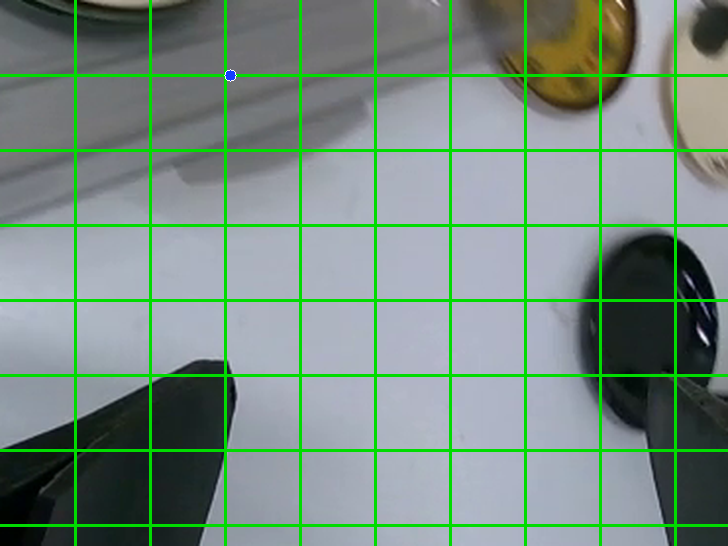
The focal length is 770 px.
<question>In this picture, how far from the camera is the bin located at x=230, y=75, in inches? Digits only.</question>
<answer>15.6</answer>
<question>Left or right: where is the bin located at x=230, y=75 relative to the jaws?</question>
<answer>left</answer>
